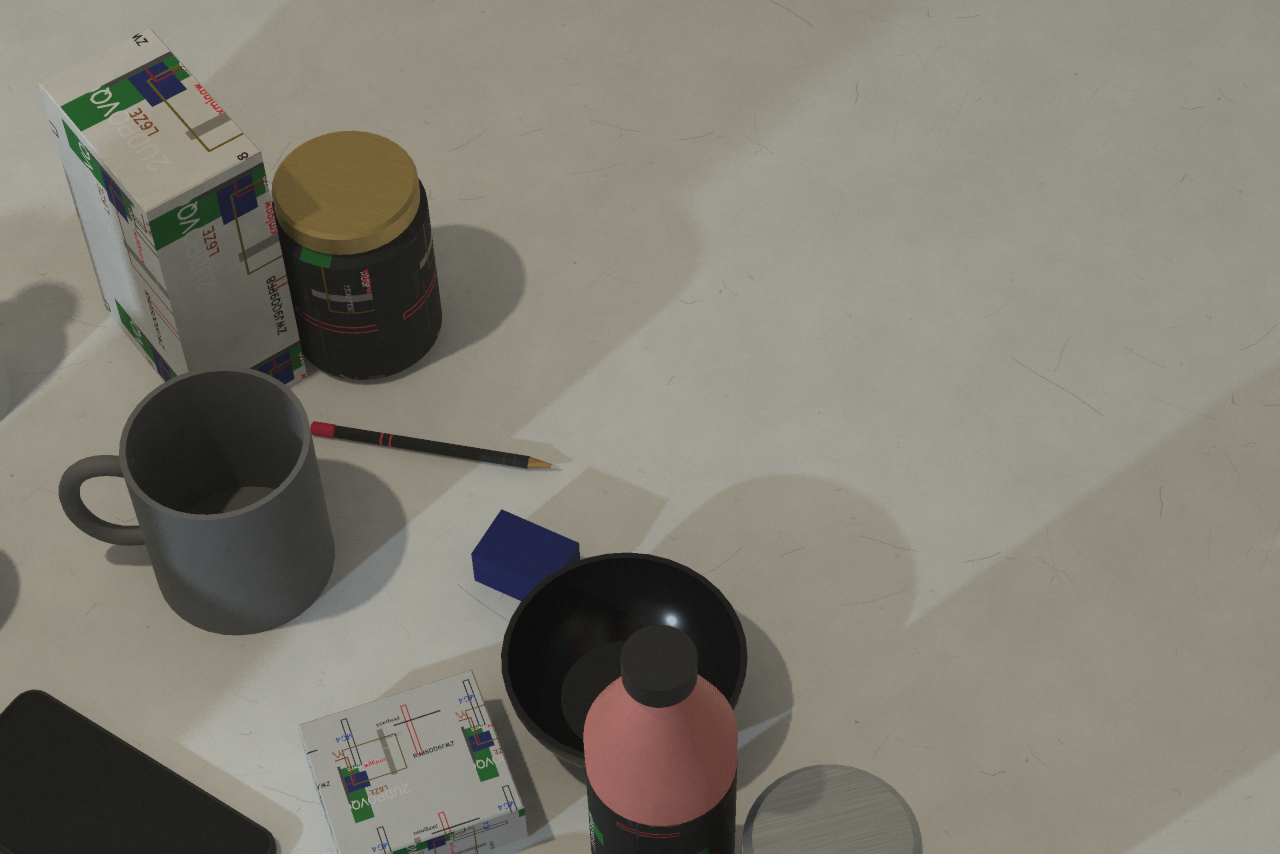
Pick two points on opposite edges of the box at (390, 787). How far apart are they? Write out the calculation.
Physical size ≈ 8.5 cm
Opposite edges: (323, 809), (503, 752)
Size in the image = √((503 - 323)² + (809 - 752)²) = 189 px
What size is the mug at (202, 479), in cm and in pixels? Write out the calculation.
Physical size ≈ 13.0 cm
Opposite edges: (136, 406), (314, 601)
Size in the image = √((314 - 136)² + (601 - 406)²) = 264 px
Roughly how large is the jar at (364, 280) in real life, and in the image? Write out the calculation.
Physical size ≈ 13.0 cm
Opposite edges: (335, 132), (384, 376)
Size in the image = √((384 - 335)² + (376 - 132)²) = 249 px
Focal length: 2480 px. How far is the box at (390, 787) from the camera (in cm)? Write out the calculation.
Depth = focal length × physical size / size in the image = 2480 × 8.5 / 189 = 111.5 cm
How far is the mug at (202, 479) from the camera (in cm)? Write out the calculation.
Depth = focal length × physical size / size in the image = 2480 × 13.0 / 264 = 122.1 cm
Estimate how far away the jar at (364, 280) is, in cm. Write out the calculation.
Depth = focal length × physical size / size in the image = 2480 × 13.0 / 249 = 129.5 cm
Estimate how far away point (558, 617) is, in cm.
118.5
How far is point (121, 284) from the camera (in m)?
1.263
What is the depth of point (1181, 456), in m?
1.260
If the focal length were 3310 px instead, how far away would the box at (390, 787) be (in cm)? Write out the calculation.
Depth = focal length × physical size / size in the image = 3310 × 8.5 / 189 = 148.9 cm
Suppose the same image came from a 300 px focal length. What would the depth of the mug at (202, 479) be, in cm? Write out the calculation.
Depth = focal length × physical size / size in the image = 300 × 13.0 / 264 = 14.8 cm
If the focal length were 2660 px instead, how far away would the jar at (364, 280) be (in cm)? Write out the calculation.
Depth = focal length × physical size / size in the image = 2660 × 13.0 / 249 = 138.9 cm
